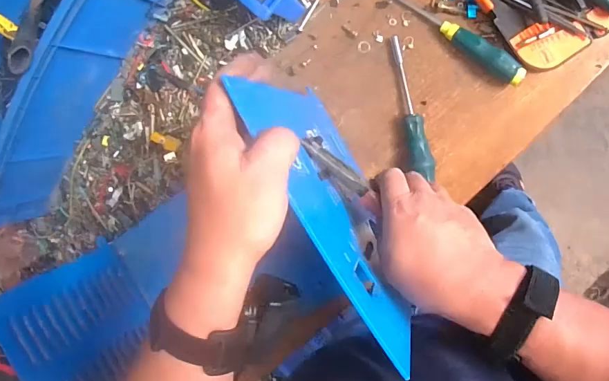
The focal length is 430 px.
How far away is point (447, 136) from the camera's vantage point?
1.534 feet

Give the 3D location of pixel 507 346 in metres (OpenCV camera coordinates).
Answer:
(0.125, 0.101, 0.235)

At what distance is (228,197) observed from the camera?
0.221 m

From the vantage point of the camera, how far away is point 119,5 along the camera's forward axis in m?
0.453

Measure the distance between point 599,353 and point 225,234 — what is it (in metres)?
0.232

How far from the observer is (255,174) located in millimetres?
223

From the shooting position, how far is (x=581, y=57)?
39.8 cm

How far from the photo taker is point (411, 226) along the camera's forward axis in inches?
11.10

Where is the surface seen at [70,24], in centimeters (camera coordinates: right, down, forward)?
(-27.2, -18.0, 40.0)

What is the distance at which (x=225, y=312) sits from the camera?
0.808 feet

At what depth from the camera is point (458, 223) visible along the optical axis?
28.3cm

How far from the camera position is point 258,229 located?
23.2cm

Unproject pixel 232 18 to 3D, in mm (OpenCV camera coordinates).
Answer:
(-98, -213, 502)
